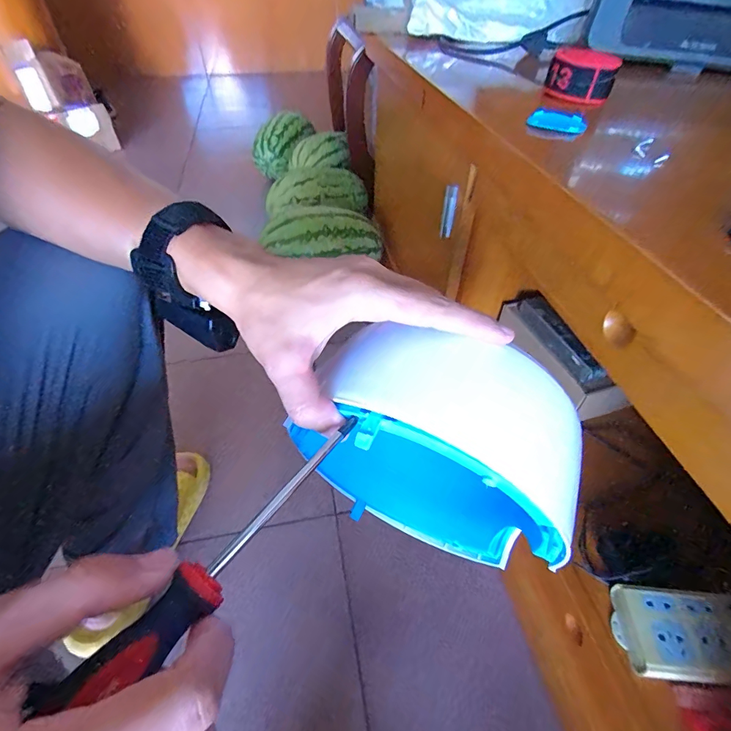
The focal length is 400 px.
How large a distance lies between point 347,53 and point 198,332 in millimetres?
1307

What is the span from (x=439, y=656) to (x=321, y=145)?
54.43 inches

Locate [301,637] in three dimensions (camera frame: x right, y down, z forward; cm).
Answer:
(-8.8, 37.3, 54.6)

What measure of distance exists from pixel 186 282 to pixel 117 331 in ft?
0.38

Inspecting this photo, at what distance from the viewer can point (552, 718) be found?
467 mm

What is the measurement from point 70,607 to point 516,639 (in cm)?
54.9

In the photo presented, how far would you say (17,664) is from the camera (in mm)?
127

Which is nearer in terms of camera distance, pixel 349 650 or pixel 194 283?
pixel 194 283

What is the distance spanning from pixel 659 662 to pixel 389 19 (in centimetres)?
111.9

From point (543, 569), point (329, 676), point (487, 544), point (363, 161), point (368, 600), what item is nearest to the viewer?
point (487, 544)

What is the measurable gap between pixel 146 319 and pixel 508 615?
56.0cm

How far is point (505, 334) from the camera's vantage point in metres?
0.23

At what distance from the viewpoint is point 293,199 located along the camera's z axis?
107.5 centimetres

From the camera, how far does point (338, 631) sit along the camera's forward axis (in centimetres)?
55.0

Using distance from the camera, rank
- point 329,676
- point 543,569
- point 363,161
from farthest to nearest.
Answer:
point 363,161, point 329,676, point 543,569

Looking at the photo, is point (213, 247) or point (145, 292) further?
point (145, 292)

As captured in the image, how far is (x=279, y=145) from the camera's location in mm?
1432

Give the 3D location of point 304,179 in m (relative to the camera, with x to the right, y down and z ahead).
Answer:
(-0.170, -0.521, 1.113)

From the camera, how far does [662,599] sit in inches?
16.05

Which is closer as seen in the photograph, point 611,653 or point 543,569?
point 611,653

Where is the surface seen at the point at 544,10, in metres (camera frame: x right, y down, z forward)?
(0.345, -0.687, 0.768)

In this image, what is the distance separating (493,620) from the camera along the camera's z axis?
529mm

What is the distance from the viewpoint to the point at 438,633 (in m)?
0.54
